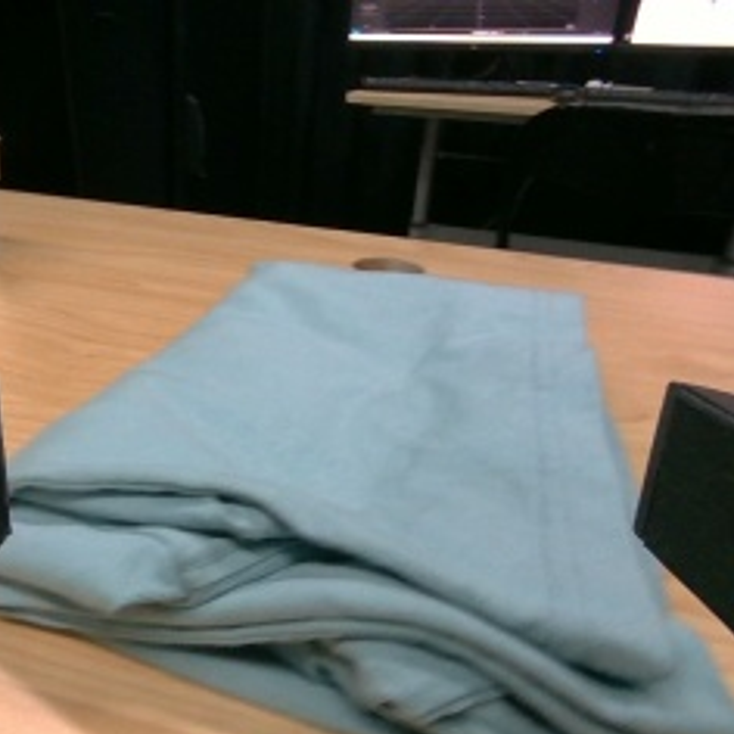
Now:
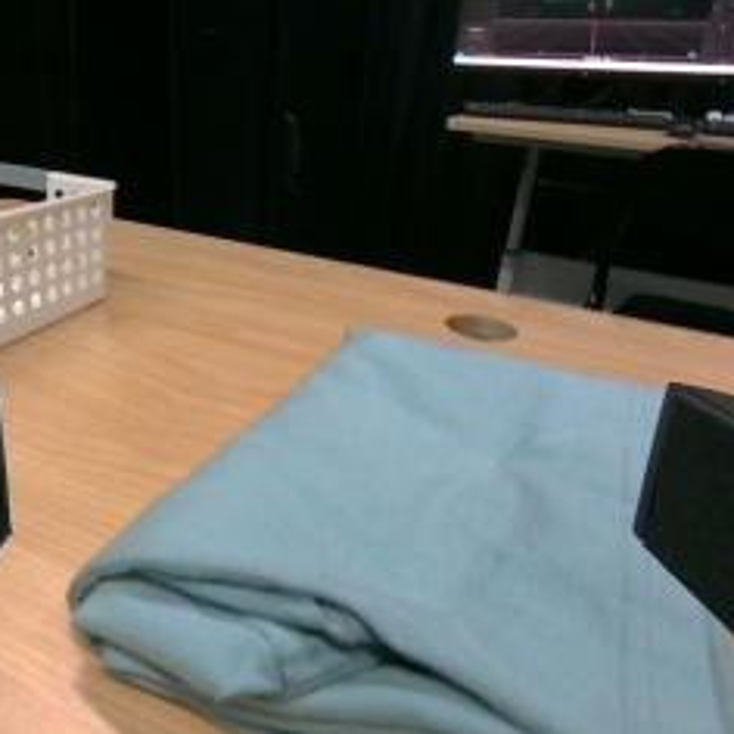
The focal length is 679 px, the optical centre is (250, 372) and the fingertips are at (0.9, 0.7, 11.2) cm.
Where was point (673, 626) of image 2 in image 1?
[592, 493]
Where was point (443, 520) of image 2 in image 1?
[356, 428]
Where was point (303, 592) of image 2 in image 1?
[202, 490]
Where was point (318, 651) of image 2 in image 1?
[224, 552]
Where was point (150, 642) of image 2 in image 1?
[33, 564]
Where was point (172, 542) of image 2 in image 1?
[58, 460]
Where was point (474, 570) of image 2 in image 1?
[390, 469]
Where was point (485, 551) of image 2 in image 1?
[400, 450]
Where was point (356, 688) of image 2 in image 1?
[267, 586]
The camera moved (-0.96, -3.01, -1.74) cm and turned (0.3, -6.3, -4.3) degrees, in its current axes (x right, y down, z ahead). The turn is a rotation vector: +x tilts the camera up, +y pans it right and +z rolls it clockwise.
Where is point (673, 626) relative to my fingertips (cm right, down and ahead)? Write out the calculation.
Same point in image 1: (592, 493)
Lens distortion: small
With the camera's turn undone = (592, 493) rotated by (-0.3, 6.3, 4.3) degrees = (681, 534)
Parallax in y = 534 - 626 = -92 px
Pixels from centre = 534 - 372 = 162 px
Depth = (focal length · move down - pixels from centre · move ahead) / parallax = (679 · (-3.01) - 162 · (-1.74)) / (-92) = (-2043.79 - (-281.88)) / (-92) = -1761.91 / (-92) = 19.2 cm
Right of the camera = (x - centre x) · depth / focal length = (673 - 250) · 19.2 / 679 = 12.0 cm
Down from the camera = (y - centre y) · depth / focal length = (626 - 372) · 19.2 / 679 = 7.2 cm
Offset = (right, down, depth) - fingertips = (12.0, 7.2, 19.2) - (0.9, 0.7, 11.2) = (11.1, 6.5, 8.0) cm
If I closed now, would that point be between the fingertips? no
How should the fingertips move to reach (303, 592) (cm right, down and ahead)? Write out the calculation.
Same point in image 1: (202, 490)
Lens distortion: small
With the camera's turn undone = (202, 490) rotated by (-0.3, 6.3, 4.3) degrees = (268, 492)
Parallax in y = 492 - 592 = -100 px
Pixels from centre = 492 - 372 = 120 px
Depth = (focal length · move down - pixels from centre · move ahead) / parallax = (679 · (-3.01) - 120 · (-1.74)) / (-100) = (-2043.79 - (-208.8)) / (-100) = -1834.99 / (-100) = 18.3 cm
Right of the camera = (x - centre x) · depth / focal length = (303 - 250) · 18.3 / 679 = 1.4 cm
Down from the camera = (y - centre y) · depth / focal length = (592 - 372) · 18.3 / 679 = 5.9 cm
Offset = (right, down, depth) - fingertips = (1.4, 5.9, 18.3) - (0.9, 0.7, 11.2) = (0.5, 5.2, 7.1) cm
If I closed now, would that point be between the fingertips? no
